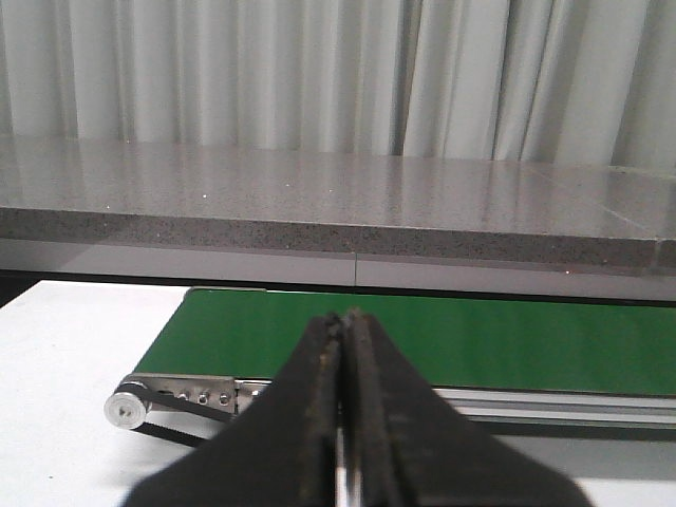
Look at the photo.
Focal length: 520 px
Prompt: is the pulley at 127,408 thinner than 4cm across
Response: Yes

